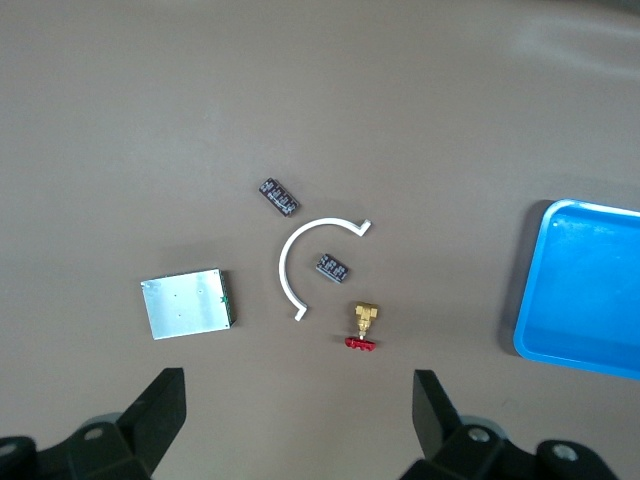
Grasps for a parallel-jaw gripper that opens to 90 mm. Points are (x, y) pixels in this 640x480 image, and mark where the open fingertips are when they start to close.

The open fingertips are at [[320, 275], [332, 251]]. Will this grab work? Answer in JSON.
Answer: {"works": true}

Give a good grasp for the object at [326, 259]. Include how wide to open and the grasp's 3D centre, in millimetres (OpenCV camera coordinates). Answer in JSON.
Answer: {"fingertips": [[324, 279], [340, 254]], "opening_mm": 50, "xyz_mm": [15, 38, 640]}

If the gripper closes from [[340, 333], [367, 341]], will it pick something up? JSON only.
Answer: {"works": false, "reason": "finger_hits_object"}

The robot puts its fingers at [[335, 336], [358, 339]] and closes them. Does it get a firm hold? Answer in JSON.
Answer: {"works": false, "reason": "finger_hits_object"}

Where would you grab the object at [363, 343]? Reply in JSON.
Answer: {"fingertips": [[351, 322], [373, 325]]}

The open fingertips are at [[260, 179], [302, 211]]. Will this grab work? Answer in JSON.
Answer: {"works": true}

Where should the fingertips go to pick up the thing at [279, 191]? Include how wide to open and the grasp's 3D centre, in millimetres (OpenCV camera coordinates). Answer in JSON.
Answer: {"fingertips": [[269, 208], [290, 185]], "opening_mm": 50, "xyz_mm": [-70, -77, 630]}

